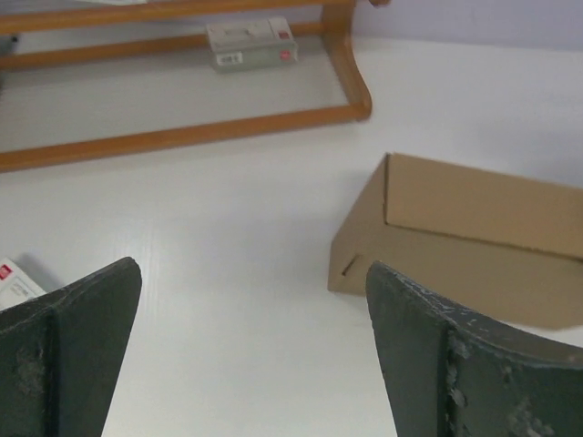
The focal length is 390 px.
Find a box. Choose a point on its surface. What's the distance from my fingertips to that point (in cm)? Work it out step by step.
Where the fingertips would meet: at (251, 267), depth ≈ 14.9 cm
Box: at (250, 45), depth ≈ 50.6 cm
Forward = object depth - fingertip depth = 50.6 - 14.9 = 35.7 cm
Right of the fingertips ≈ -1.5 cm
Down from the fingertips ≈ -24.5 cm
Straight-line distance = sqrt(forward^2 + right^2 + down^2) = sqrt(35.7^2 + (-1.5)^2 + (-24.5)^2) = 43.3 cm
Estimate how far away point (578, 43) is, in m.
0.619
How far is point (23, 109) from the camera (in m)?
0.494
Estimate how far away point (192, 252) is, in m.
0.436
